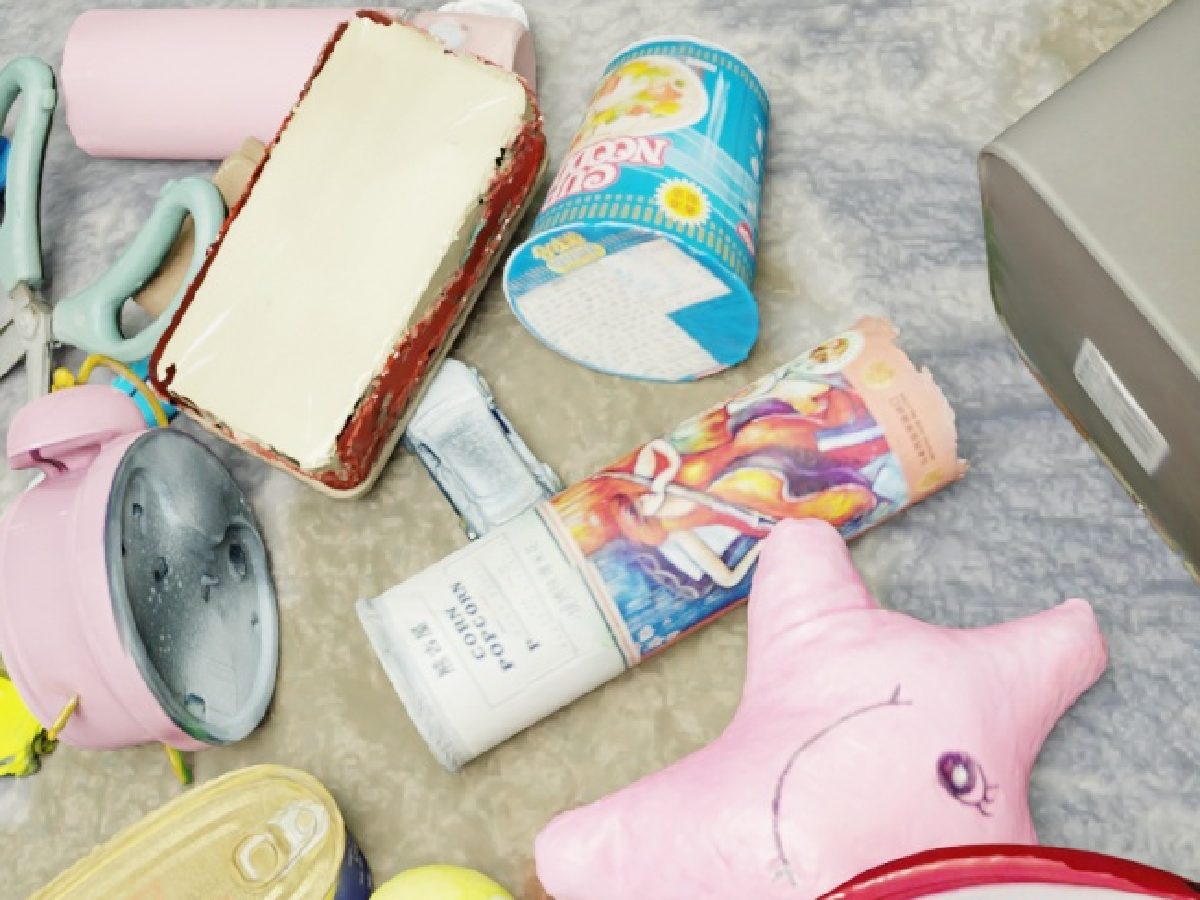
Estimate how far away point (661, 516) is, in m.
0.574
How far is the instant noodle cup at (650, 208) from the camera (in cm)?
66.1
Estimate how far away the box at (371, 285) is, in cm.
63.4
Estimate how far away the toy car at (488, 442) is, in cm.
66.0
